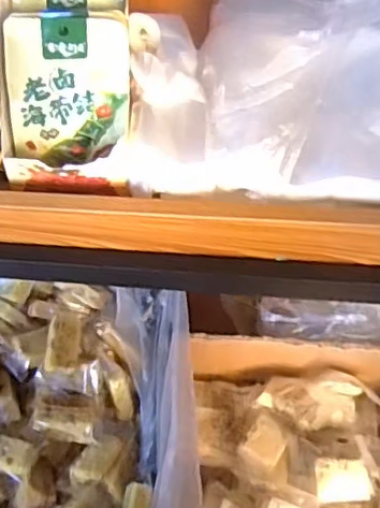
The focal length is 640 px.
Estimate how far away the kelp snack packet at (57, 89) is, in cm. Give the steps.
Endpoints: (63, 13), (63, 166)
True size: about 11.9 cm
Apparent size = 166 - 13 = 153 px
Depth = focal length * true size / apparent size = 640 * 11.9 / 153 = 49.8 cm
